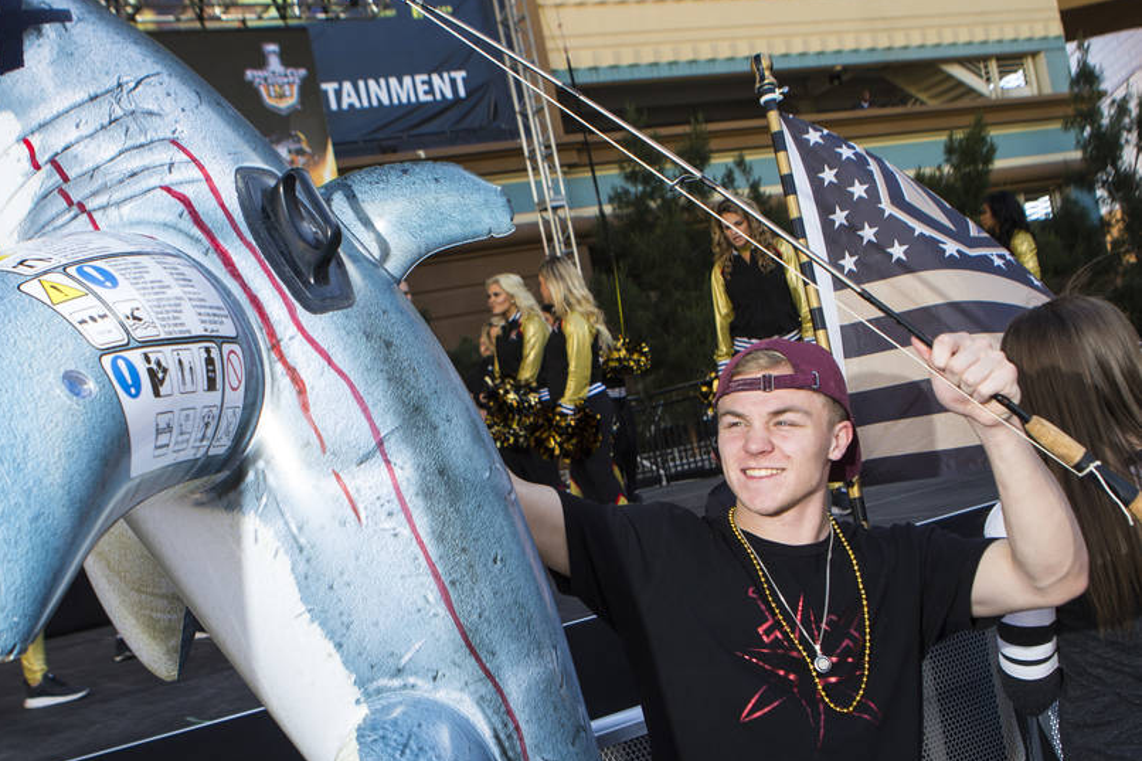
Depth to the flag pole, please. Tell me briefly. Somewhere near 2.84 m.
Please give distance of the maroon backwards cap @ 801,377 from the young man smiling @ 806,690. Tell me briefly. Roughly 0.40 m.
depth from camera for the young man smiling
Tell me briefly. I'd estimate 2.05 m.
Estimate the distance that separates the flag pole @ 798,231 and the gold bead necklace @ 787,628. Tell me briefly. About 0.99 m, straight-line.
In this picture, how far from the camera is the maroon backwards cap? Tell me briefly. 2.15 m or so.
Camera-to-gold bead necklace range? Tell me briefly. Roughly 2.08 m from the viewpoint.
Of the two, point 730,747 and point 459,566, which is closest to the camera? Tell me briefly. Point 459,566.
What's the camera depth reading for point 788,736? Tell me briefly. Somewhere near 2.03 m.
